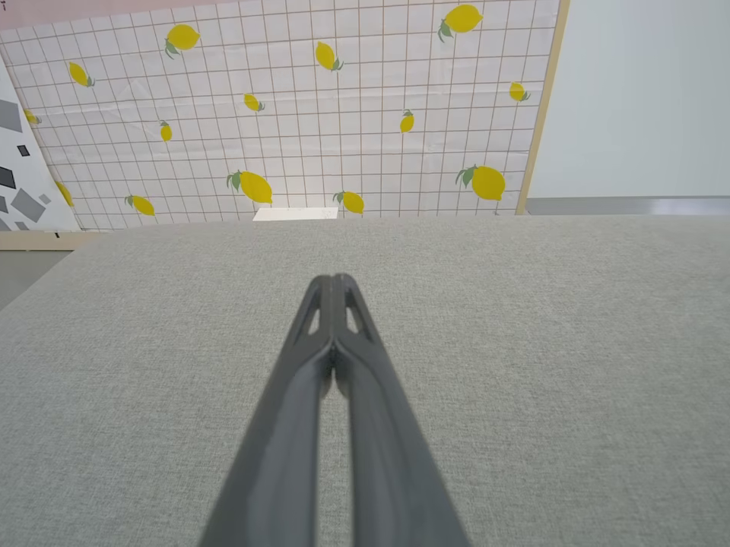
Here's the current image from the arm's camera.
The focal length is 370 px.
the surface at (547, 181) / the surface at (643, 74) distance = 32.2 cm.
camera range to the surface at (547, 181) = 110.6 cm.
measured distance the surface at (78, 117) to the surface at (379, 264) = 94.3 cm.
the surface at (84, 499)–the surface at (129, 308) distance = 17.1 cm.
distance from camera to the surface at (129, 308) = 31.4 cm.
